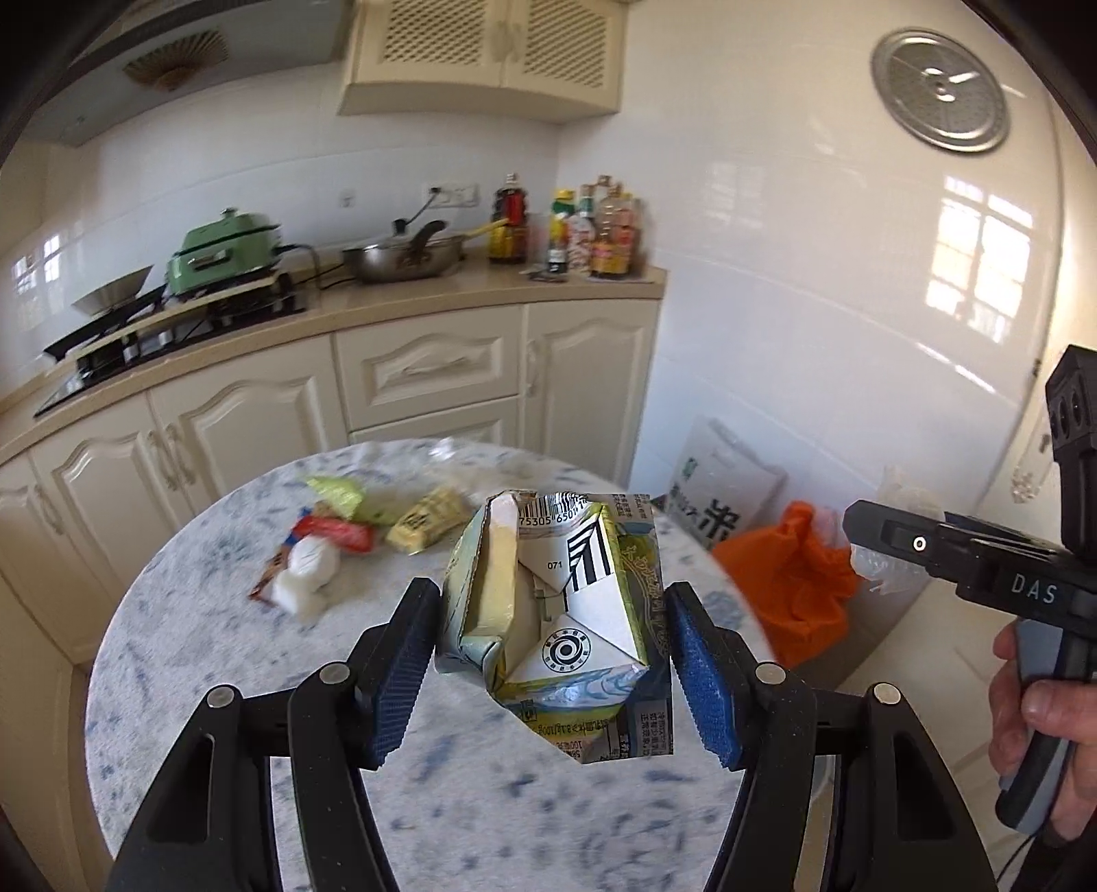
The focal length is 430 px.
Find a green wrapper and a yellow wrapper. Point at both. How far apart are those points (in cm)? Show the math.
Green wrapper: pixel (340, 495), depth ≈ 32.0 cm
Yellow wrapper: pixel (429, 525), depth ≈ 33.5 cm
Difference across the image ≈ 7.8 cm
Depth difference = 33.5 - 32.0 = 1.5 cm
Distance = √(difference across the image² + depth difference²) = √(7.8² + 1.5²) = 7.9 cm
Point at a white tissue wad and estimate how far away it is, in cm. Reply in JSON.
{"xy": [309, 570], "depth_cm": 28.1}
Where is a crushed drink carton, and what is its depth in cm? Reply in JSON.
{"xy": [556, 618], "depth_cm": 9.5}
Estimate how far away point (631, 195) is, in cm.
98.1
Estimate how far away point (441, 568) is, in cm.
32.5
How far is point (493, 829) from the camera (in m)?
0.170
